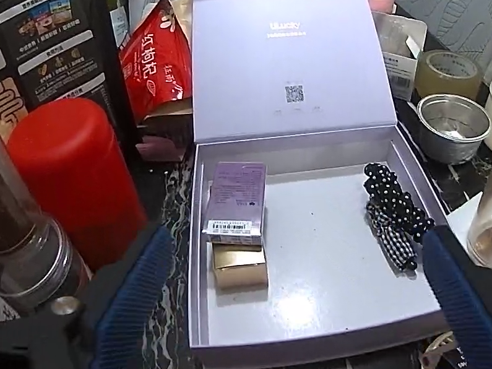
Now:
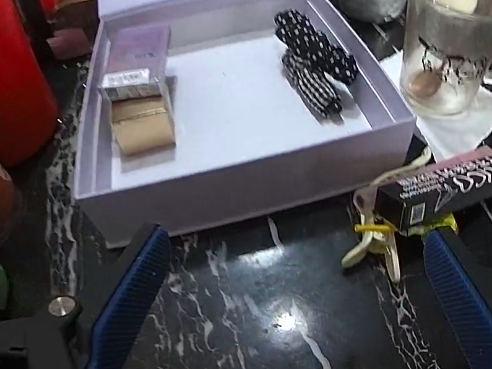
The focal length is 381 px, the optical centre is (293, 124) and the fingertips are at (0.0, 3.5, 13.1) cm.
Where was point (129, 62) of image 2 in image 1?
[231, 208]
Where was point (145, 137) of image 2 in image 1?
[242, 278]
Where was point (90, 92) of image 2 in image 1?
[196, 236]
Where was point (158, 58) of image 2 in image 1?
[258, 207]
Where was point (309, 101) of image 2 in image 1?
[389, 255]
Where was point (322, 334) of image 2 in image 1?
out of view
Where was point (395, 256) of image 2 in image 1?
out of view
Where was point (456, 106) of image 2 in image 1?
out of view
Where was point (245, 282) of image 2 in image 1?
out of view
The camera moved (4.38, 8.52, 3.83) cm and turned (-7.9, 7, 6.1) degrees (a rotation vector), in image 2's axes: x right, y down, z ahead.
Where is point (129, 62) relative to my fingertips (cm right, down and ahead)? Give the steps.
In image 1: (231, 208)
Lens distortion: too large to triangulate
Depth: about 28.1 cm
Right of the camera: about -13.1 cm
Down from the camera: about -4.9 cm
From the fingertips = (right, down, depth) - fingertips = (-13.1, -4.9, 28.1) - (0.0, 3.5, 13.1) = (-13.1, -8.4, 15.0) cm
Would closing now pinch that exact spot? no
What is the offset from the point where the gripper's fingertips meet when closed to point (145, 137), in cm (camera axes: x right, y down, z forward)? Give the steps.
In image 1: (242, 278)
Lens distortion: too large to triangulate
Depth: about 27.4 cm
Right of the camera: about -11.2 cm
Down from the camera: about 1.0 cm
From the fingertips = (right, down, depth) - fingertips = (-11.2, 1.0, 27.4) - (0.0, 3.5, 13.1) = (-11.2, -2.5, 14.3) cm
Would closing now pinch that exact spot? no
